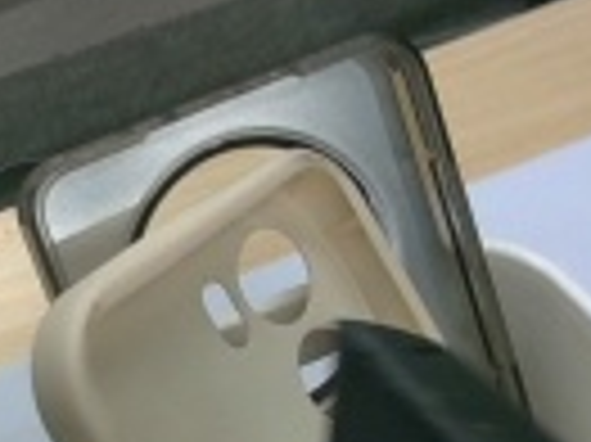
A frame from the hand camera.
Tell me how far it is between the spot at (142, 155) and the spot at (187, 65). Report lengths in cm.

about 146.0 cm

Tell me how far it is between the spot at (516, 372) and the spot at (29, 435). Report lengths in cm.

about 15.3 cm

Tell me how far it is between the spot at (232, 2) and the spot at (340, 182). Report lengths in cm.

about 159.5 cm

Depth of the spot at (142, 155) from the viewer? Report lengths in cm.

about 17.1 cm

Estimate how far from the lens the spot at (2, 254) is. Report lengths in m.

about 0.377 m

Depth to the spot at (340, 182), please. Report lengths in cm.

about 18.4 cm

